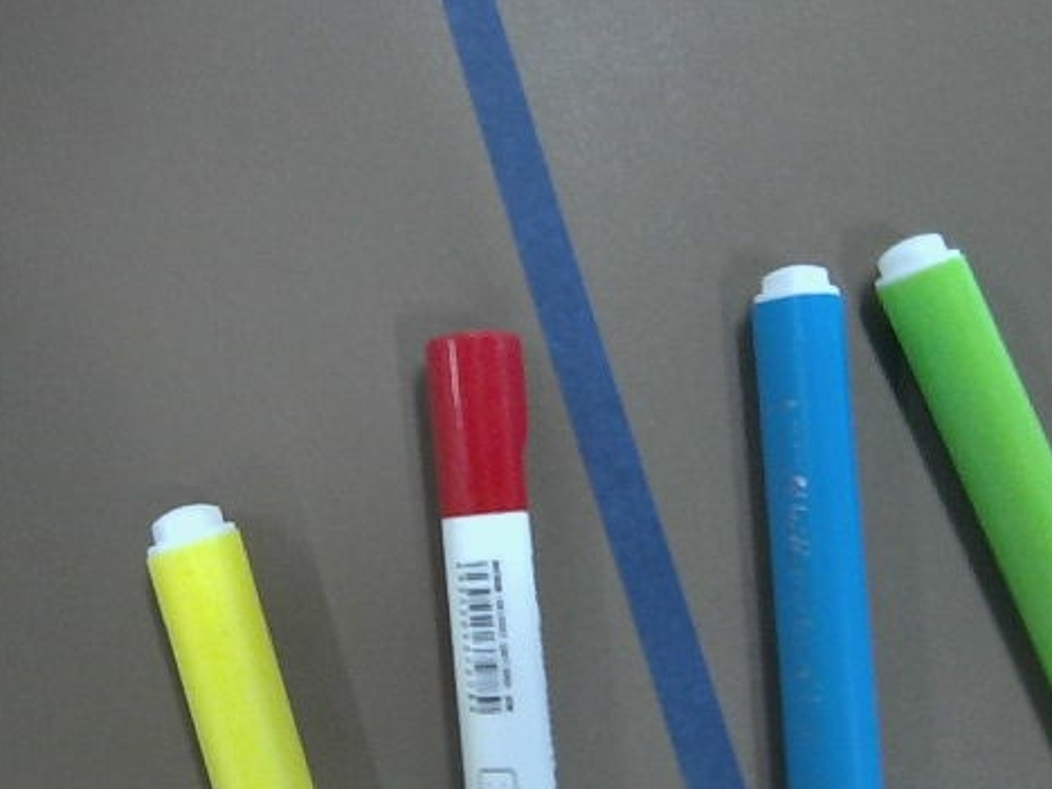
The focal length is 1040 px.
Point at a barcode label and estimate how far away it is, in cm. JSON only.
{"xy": [475, 581], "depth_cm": 17.2}
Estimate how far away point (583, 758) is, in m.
0.18
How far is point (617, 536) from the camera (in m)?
0.19
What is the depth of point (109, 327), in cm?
19.1
